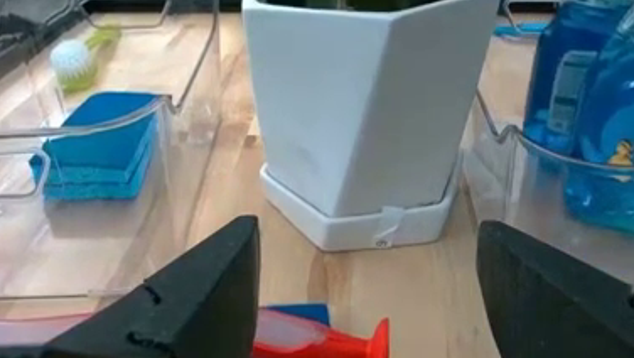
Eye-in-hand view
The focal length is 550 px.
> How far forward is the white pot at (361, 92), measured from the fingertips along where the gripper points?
16.4 centimeters forward.
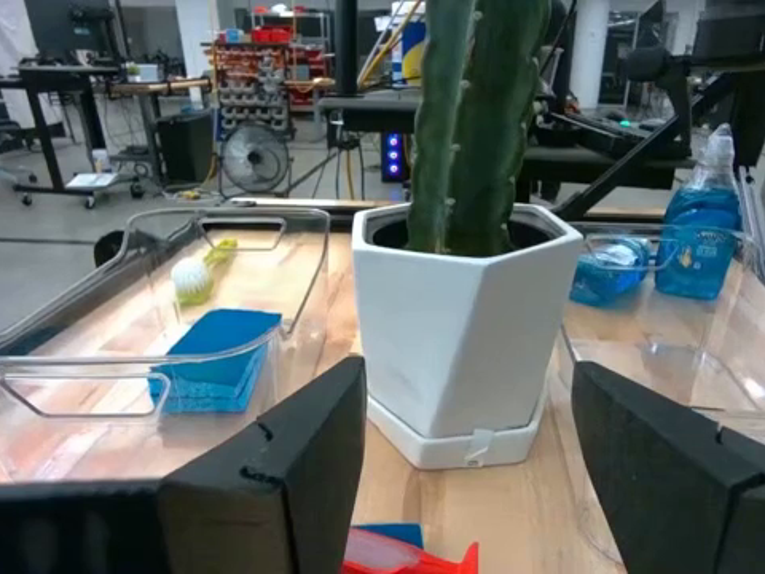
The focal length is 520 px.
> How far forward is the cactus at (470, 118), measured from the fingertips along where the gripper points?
17.6 centimeters forward.
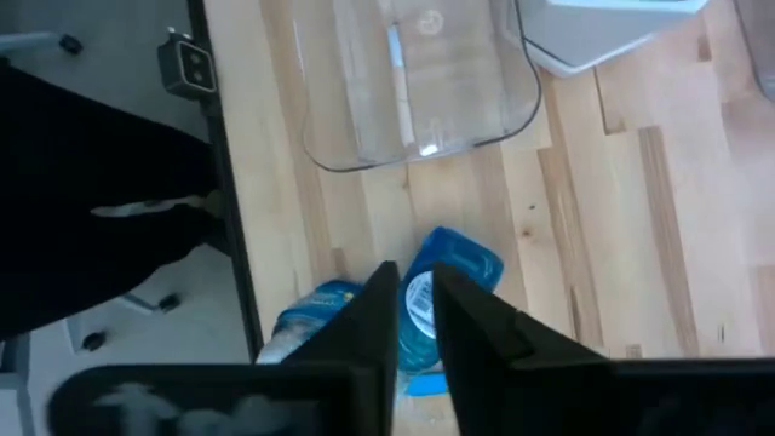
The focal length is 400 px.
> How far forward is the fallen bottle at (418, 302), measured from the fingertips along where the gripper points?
20.0 centimeters forward.
